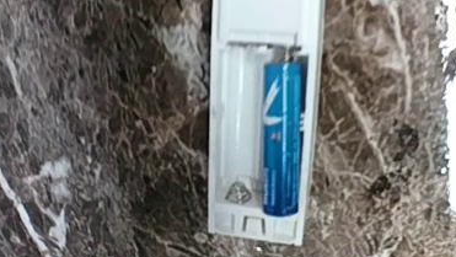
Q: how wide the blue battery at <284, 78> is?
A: 1 cm.
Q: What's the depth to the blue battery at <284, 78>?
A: 11 cm.
